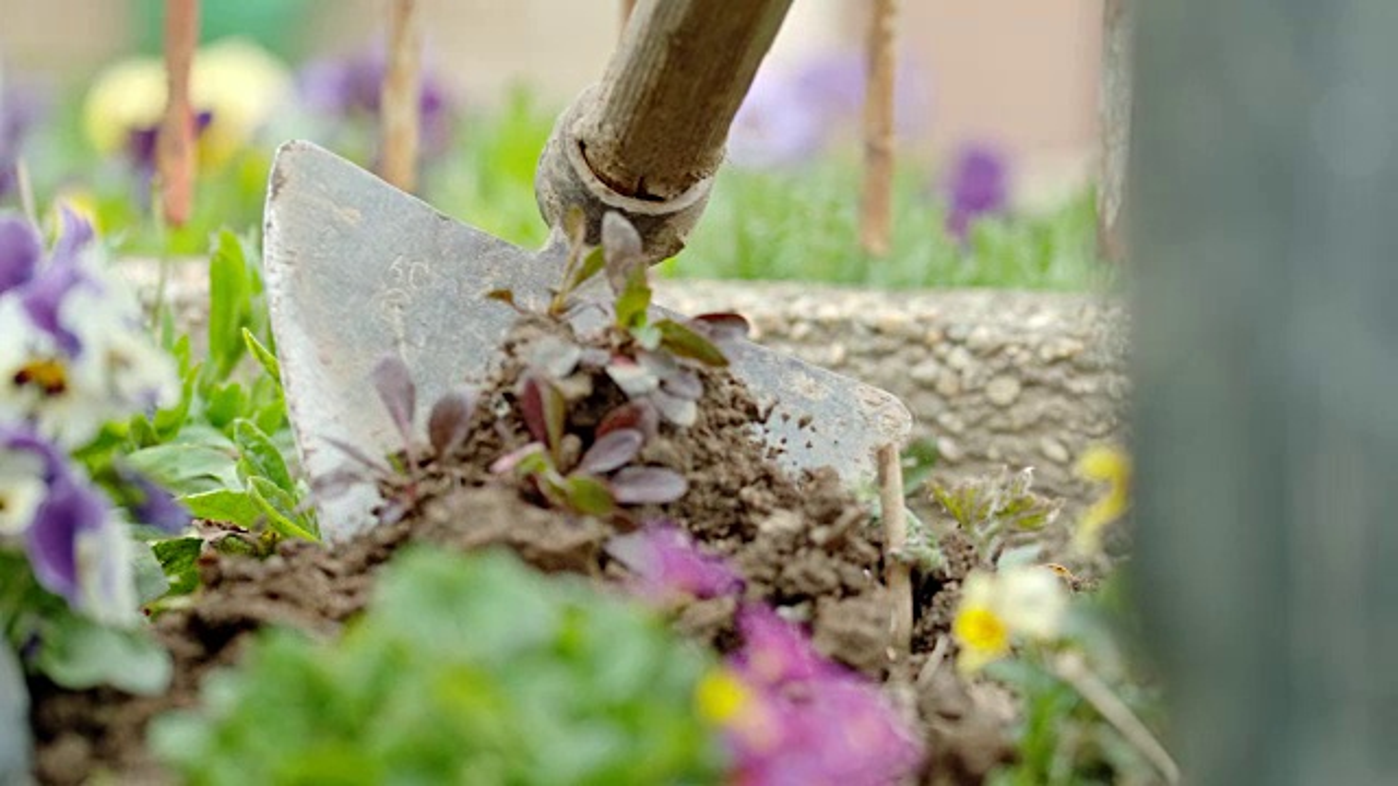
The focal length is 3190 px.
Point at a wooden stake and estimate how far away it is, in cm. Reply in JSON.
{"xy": [894, 546], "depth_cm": 91.1}
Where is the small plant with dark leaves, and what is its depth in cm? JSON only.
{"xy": [619, 363], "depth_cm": 89.0}
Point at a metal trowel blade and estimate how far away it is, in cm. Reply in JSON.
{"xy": [453, 330], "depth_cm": 98.0}
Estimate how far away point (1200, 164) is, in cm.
71.0
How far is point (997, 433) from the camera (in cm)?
125.3
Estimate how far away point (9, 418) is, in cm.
81.4
